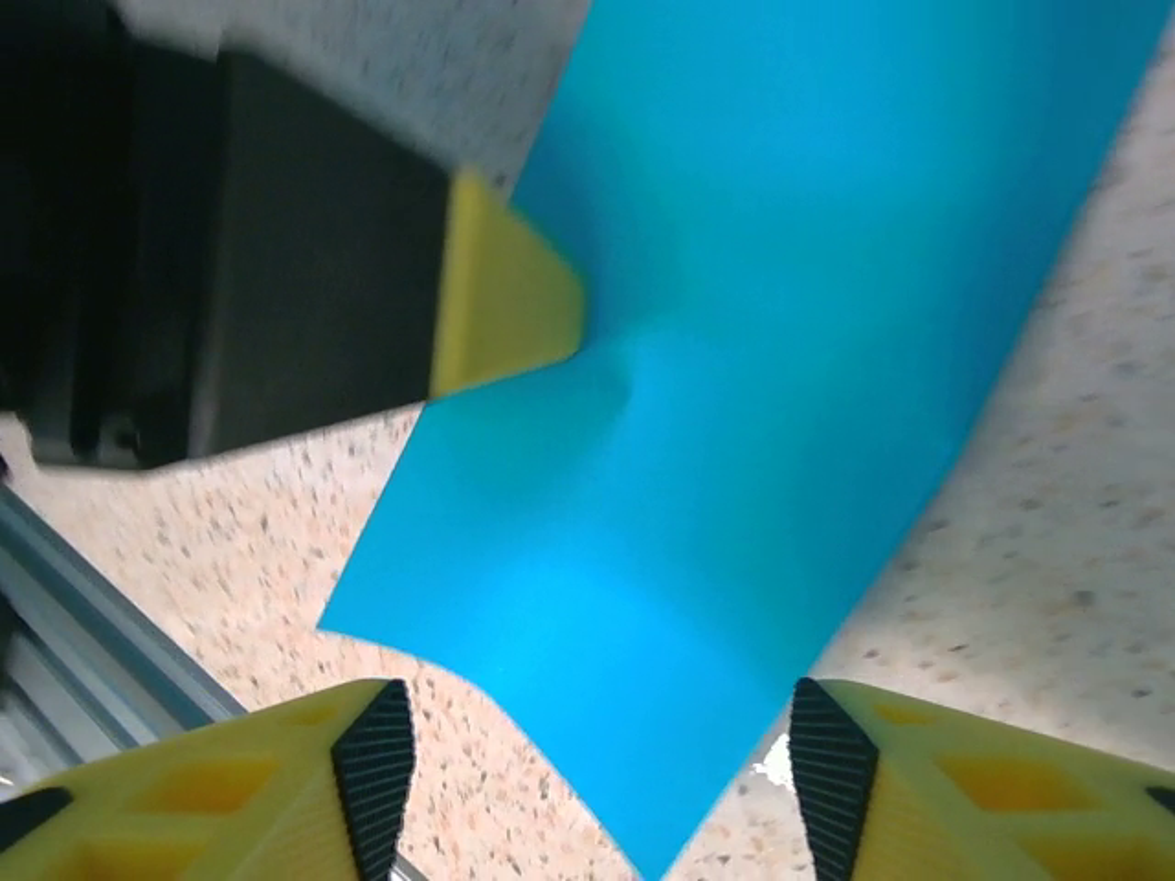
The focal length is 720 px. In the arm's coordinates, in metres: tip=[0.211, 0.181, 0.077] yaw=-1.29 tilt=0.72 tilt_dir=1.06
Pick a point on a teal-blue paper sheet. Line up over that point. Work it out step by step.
Teal-blue paper sheet: at (814, 202)
Where the gripper would land: (770, 620)
Error right in the image ≈ 0.012 m
Error up in the image ≈ 0.086 m
Image right, in the arm's axes = (cos(yaw), sin(yaw)) = (cos(-1.29), sin(-1.29)) = (0.277, -0.961)
Image up, in the arm's axes = (-sin(yaw), cos(yaw)) = (0.961, 0.277)
Move = error right × image right + error up × image up = 0.012 × (0.277, -0.961) + 0.086 × (0.961, 0.277) = (0.086, 0.012) m
New position = tip + move = (0.211, 0.181) + (0.086, 0.012) = (0.297, 0.193) m
Distance to move = √(0.086² + 0.012²) = 0.087 m
Lined up already (within 0.02 m)? 0.087 ≥ 0.02, so no
